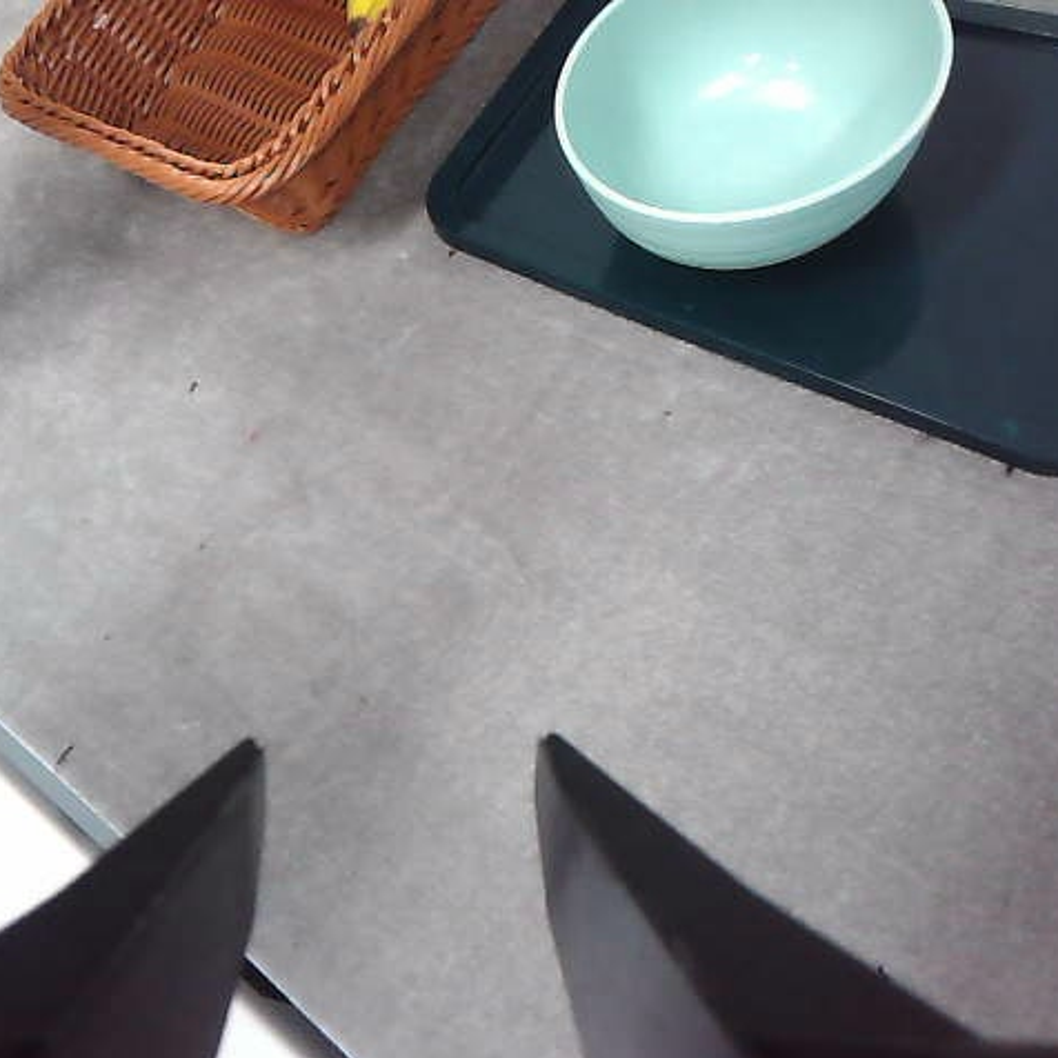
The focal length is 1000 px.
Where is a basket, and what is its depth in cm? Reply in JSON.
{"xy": [234, 92], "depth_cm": 48.4}
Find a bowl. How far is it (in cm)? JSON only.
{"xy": [754, 123], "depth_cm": 37.3}
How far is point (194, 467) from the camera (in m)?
0.408
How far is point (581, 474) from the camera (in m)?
0.347
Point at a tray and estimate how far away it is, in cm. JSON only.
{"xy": [979, 334], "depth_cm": 31.6}
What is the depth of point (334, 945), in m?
0.309
